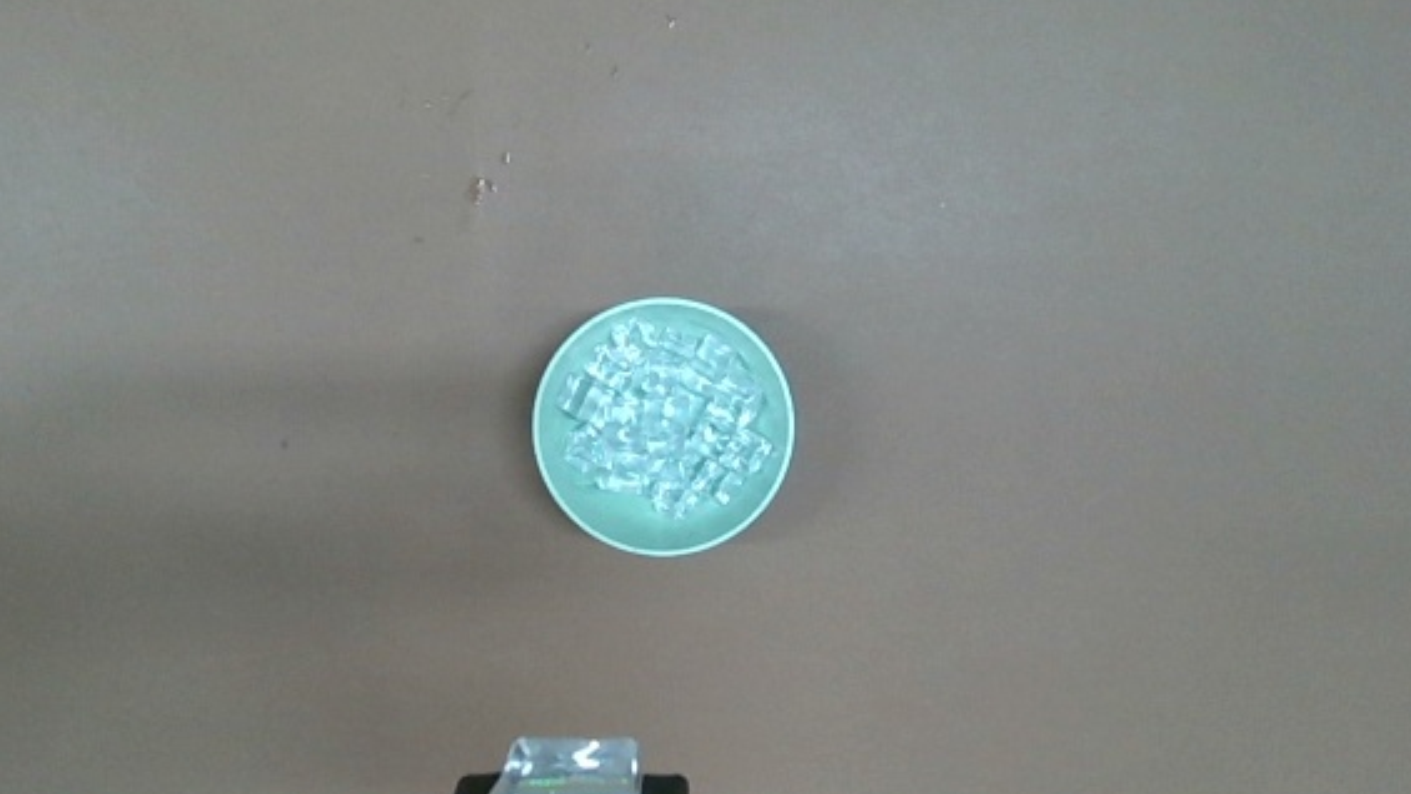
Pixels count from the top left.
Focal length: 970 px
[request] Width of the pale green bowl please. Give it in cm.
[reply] about 13.5 centimeters
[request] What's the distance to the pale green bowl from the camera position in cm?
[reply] about 52.3 centimeters
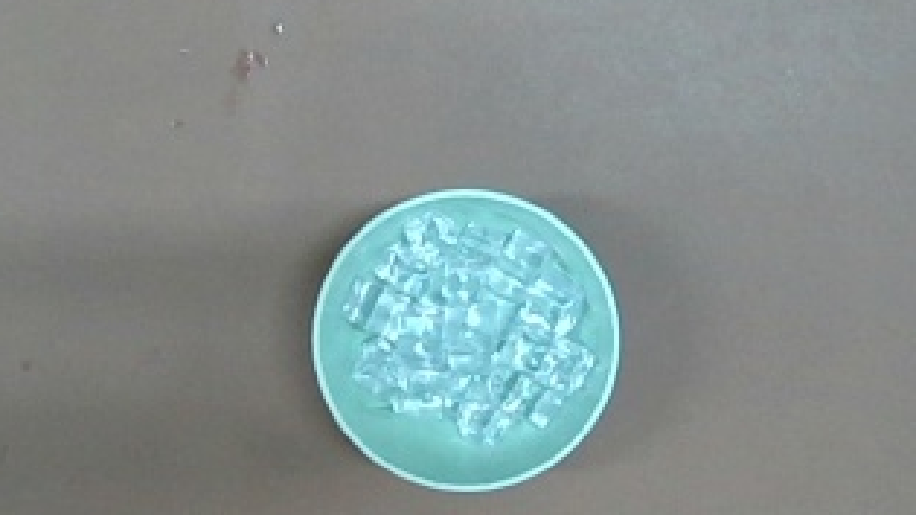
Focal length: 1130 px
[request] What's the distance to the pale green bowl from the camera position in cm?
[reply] about 51.6 centimeters
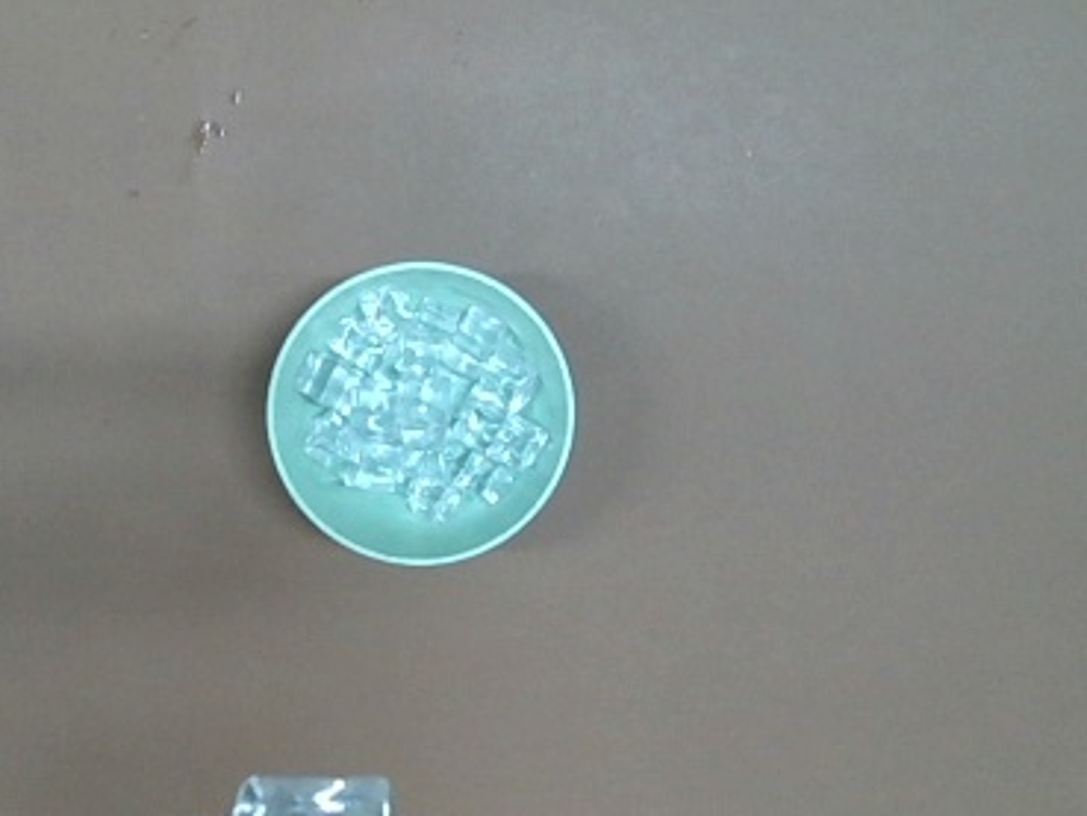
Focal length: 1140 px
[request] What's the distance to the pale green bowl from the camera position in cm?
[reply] about 52.4 centimeters
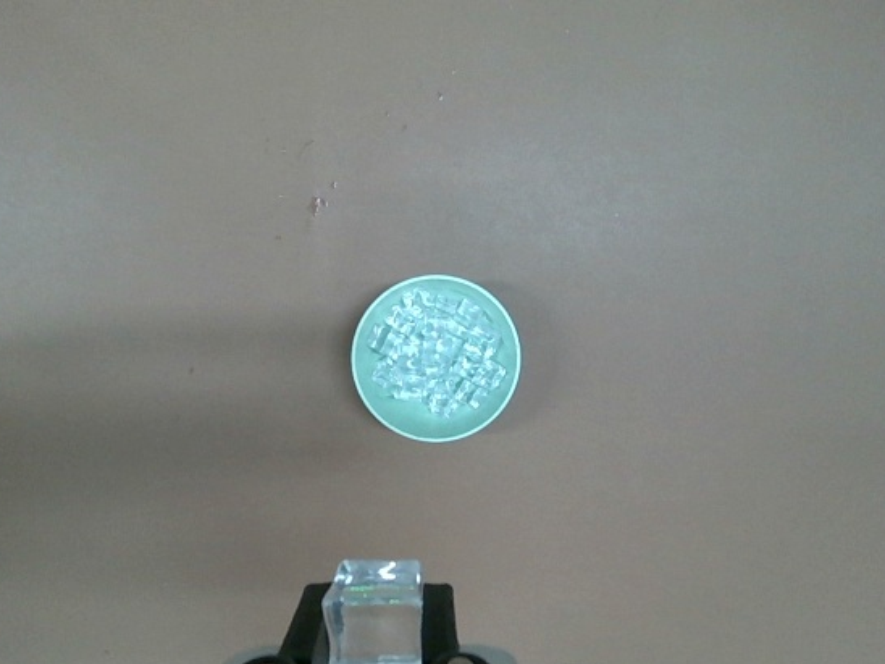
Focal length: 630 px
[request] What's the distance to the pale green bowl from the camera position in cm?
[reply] about 52.3 centimeters
